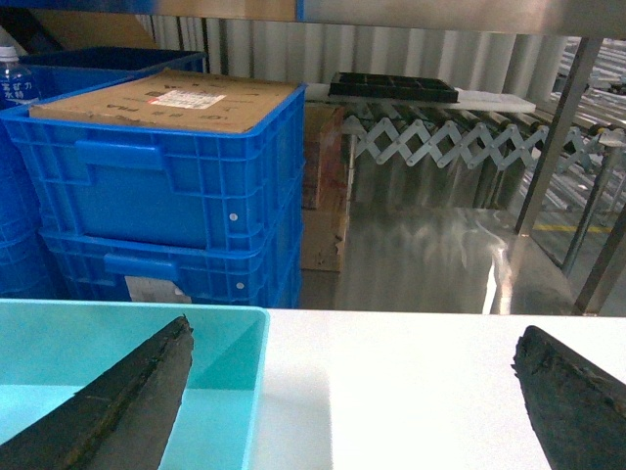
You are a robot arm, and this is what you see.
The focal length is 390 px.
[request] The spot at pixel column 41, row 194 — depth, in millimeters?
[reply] 520 mm
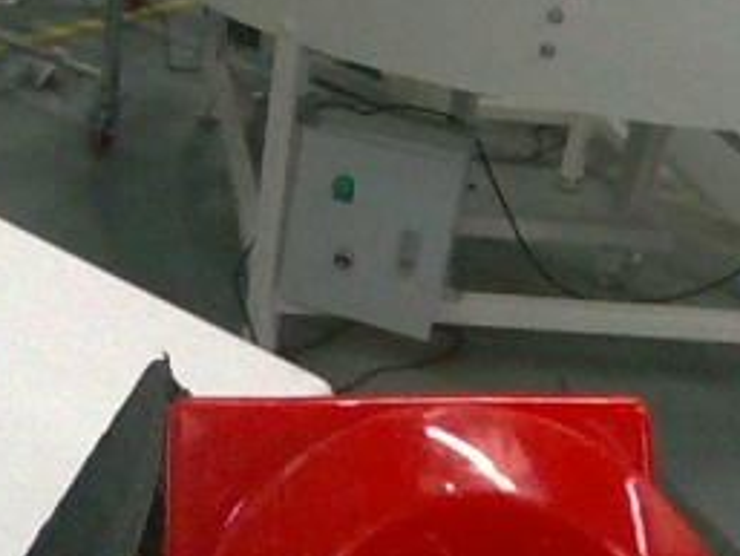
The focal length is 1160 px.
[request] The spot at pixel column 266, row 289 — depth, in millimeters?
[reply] 1863 mm
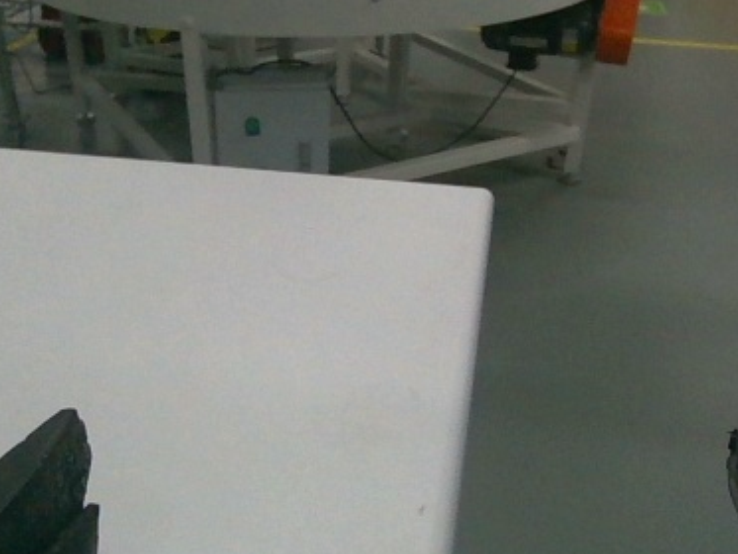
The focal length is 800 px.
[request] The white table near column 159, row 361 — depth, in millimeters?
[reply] 511 mm
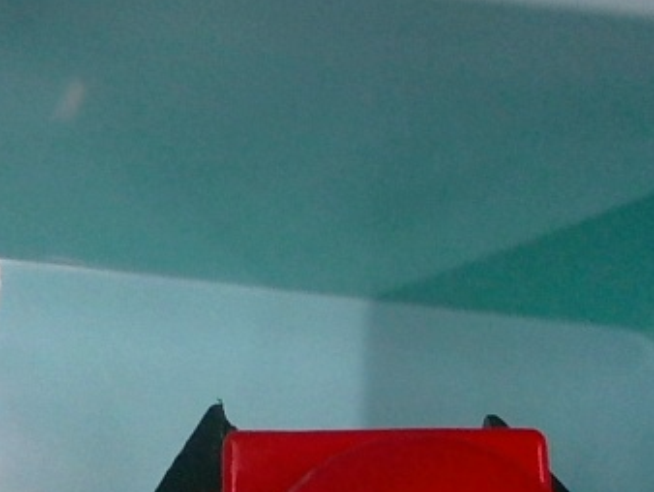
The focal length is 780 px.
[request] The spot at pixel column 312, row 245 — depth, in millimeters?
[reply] 172 mm
